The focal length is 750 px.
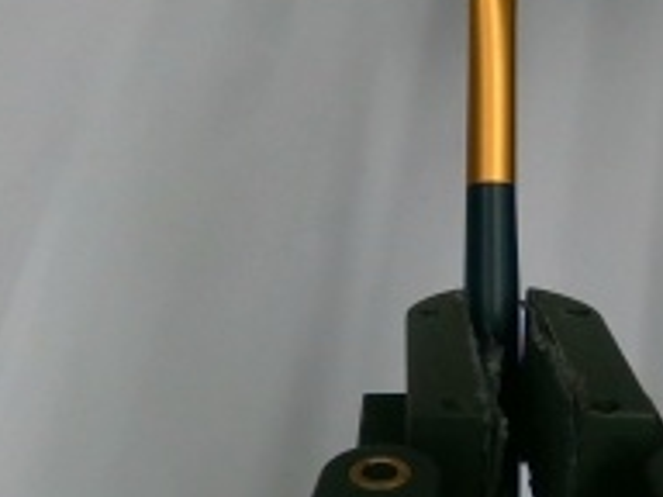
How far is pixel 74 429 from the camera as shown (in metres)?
0.230

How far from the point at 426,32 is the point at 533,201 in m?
0.076

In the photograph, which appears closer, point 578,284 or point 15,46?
point 578,284

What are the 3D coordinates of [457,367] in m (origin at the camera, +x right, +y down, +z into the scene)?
(0.014, 0.013, 0.081)

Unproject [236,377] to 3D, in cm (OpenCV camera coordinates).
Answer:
(-2.8, 3.9, 22.8)

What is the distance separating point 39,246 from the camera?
0.848 ft

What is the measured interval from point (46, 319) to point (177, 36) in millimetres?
111

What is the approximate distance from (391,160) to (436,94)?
0.097 ft

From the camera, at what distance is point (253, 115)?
0.875 ft

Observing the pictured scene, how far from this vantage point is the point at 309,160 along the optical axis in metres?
0.256

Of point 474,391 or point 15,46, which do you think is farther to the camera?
point 15,46

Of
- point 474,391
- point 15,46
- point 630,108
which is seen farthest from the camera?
point 15,46

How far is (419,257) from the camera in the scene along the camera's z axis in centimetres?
23.4

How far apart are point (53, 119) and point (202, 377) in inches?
4.43

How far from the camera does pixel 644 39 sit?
0.254 m

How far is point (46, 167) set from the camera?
10.67 inches

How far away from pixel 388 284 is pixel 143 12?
144 mm

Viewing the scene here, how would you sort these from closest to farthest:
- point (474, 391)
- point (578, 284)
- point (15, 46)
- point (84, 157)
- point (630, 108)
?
point (474, 391) → point (578, 284) → point (630, 108) → point (84, 157) → point (15, 46)

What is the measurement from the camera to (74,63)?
288mm

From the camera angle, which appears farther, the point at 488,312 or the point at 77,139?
the point at 77,139

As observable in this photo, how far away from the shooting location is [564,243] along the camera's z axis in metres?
0.228

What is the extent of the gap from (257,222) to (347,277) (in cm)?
3.6

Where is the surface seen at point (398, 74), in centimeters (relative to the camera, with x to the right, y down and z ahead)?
(2.4, -6.0, 26.4)
